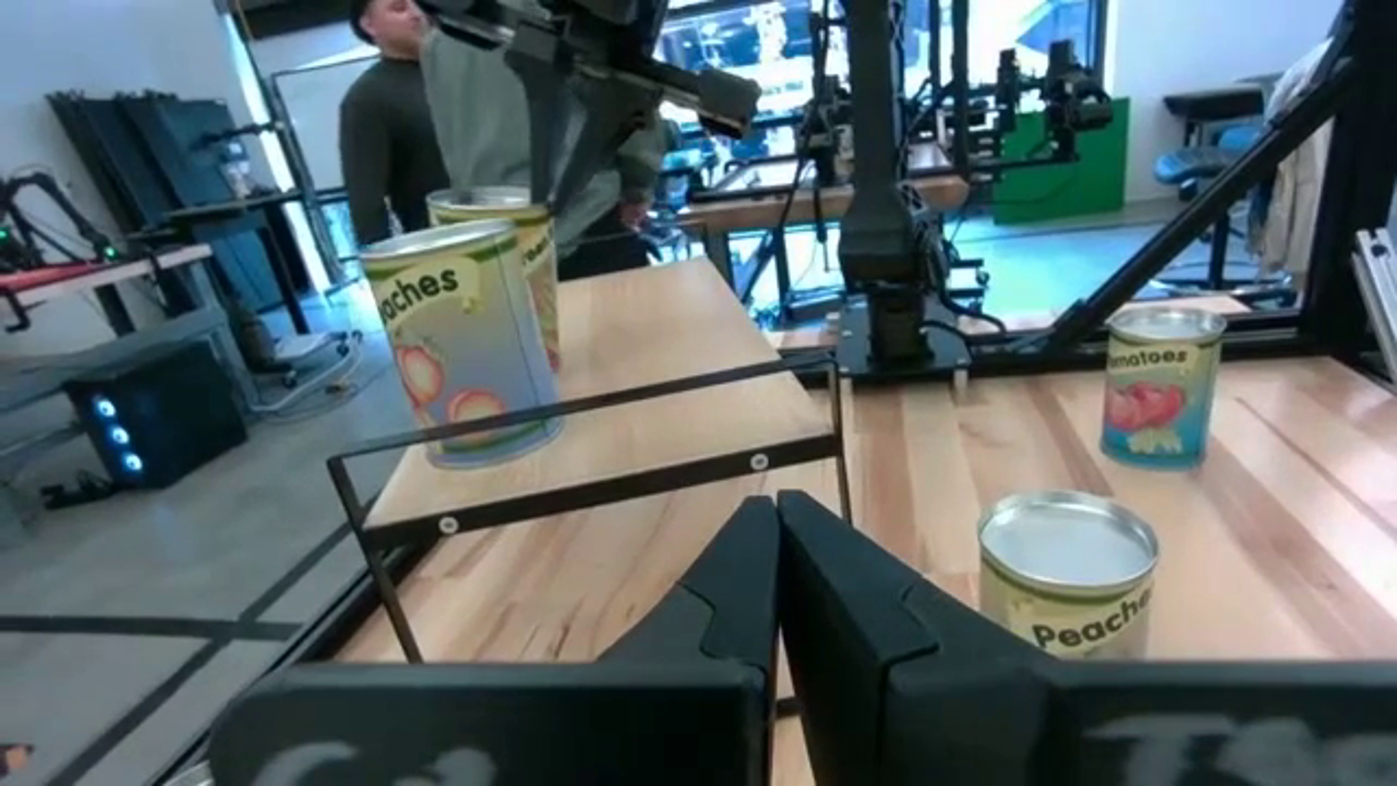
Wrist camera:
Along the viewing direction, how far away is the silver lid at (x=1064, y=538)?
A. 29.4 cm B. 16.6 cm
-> A
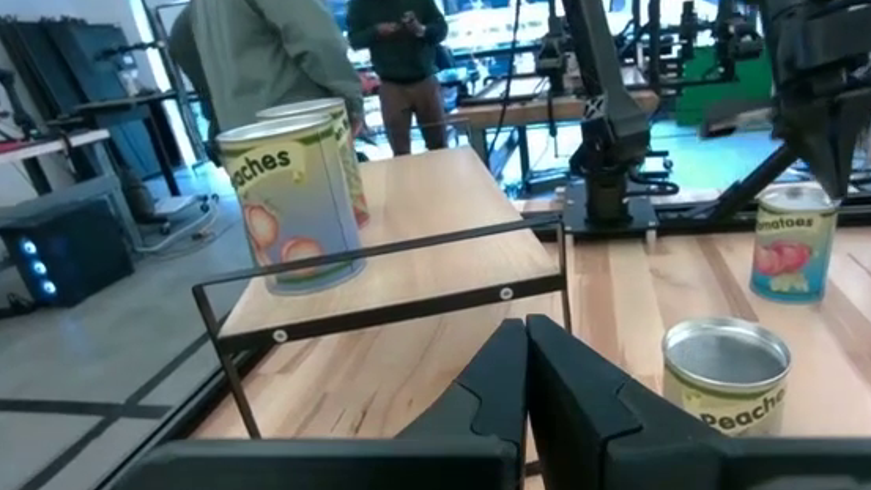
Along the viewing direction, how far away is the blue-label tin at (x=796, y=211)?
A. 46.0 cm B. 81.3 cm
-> A
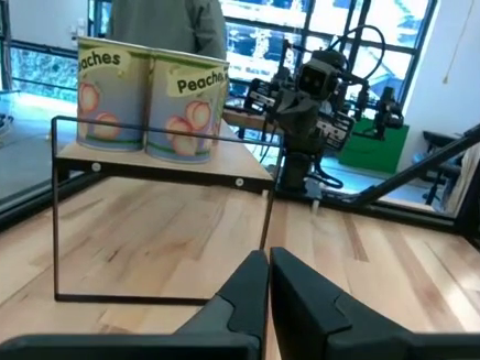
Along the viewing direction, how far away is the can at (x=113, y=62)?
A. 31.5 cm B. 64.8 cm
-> A
